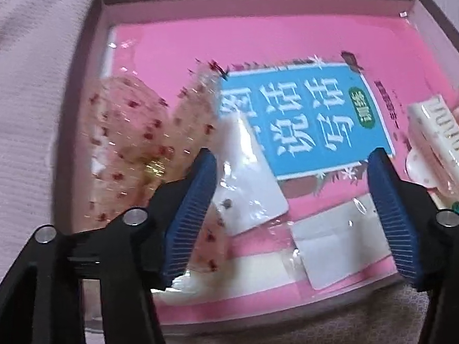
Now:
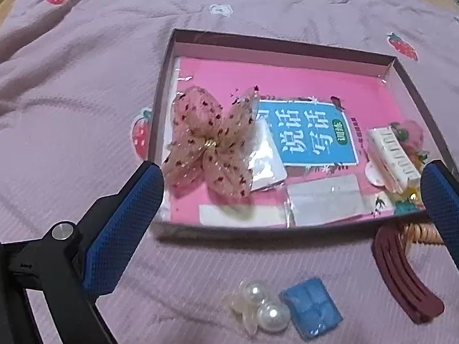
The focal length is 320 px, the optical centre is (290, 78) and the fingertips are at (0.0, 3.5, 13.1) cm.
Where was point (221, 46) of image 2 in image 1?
[171, 0]
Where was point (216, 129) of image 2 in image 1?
[157, 147]
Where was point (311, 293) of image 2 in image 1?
out of view
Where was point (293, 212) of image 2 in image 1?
[305, 266]
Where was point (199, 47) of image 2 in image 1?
[140, 7]
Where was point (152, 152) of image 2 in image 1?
[63, 199]
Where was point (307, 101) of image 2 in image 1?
[307, 65]
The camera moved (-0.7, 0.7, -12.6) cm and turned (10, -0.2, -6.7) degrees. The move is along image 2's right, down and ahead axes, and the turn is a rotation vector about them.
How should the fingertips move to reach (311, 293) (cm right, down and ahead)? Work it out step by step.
In image 1: out of view, so can't triangulate
Depth ≈ 19.5 cm
Right of the camera ≈ 1.6 cm
Down from the camera ≈ 15.8 cm
Offset = (right, down, depth) − fingertips = (1.6, 15.8, 19.5) − (0.0, 3.5, 13.1) = (1.6, 12.3, 6.4) cm
Would closing now pinch that exact spot? no
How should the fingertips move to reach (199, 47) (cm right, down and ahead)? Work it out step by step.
In image 1: (140, 7)
Lens distortion: too large to triangulate
Depth ≈ 36.5 cm
Right of the camera ≈ -10.7 cm
Down from the camera ≈ -3.6 cm
Offset = (right, down, depth) − fingertips = (-10.7, -3.6, 36.5) − (0.0, 3.5, 13.1) = (-10.7, -7.1, 23.4) cm
Would closing now pinch that exact spot? no
